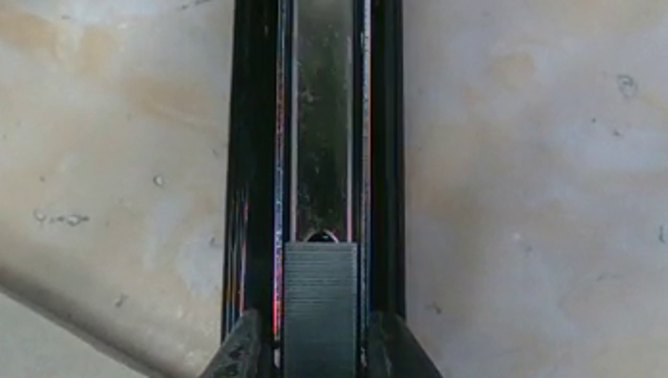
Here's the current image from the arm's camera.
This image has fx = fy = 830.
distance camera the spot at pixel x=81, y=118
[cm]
17.5 cm
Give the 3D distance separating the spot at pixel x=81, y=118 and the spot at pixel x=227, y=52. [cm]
3.3 cm
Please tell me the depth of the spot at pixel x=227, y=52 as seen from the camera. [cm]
17.3 cm
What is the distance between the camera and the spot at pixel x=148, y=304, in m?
0.170 m
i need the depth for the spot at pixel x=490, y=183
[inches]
6.6 in
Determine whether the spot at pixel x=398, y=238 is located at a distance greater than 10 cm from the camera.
Yes
